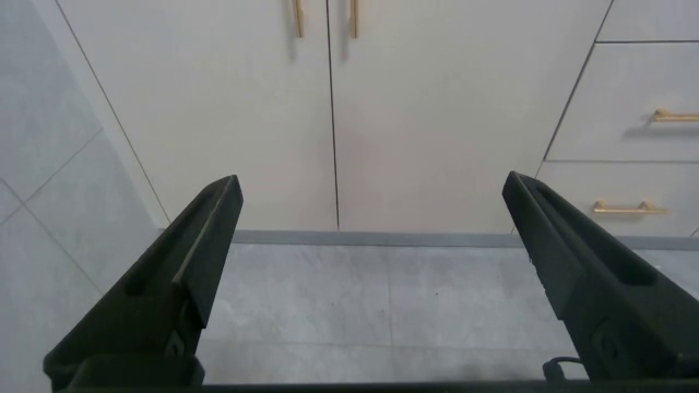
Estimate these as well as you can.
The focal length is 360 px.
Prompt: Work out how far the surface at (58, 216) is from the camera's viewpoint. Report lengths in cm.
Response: 60.2

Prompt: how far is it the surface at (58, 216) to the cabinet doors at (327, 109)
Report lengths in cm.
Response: 50.3

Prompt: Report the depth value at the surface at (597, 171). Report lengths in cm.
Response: 70.7

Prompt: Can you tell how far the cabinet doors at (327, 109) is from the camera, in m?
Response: 0.636

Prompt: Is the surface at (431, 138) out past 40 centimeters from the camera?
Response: yes

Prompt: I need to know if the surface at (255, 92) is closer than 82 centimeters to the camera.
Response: yes

